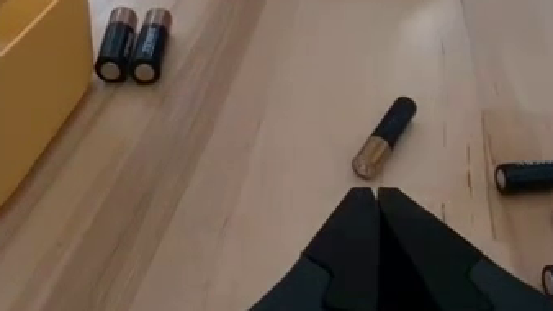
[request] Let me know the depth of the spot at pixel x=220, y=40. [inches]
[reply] It's roughly 10.6 in from the lens.
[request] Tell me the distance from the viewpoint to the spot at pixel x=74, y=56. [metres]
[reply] The camera is 0.212 m from the spot at pixel x=74, y=56.
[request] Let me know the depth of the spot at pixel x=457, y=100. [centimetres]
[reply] I'd say 22.7 cm.
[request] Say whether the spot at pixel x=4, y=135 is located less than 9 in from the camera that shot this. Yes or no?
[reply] Yes.
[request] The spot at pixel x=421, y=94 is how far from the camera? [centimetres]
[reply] It's roughly 23.2 cm from the lens.
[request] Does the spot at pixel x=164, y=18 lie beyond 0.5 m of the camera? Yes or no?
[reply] No.
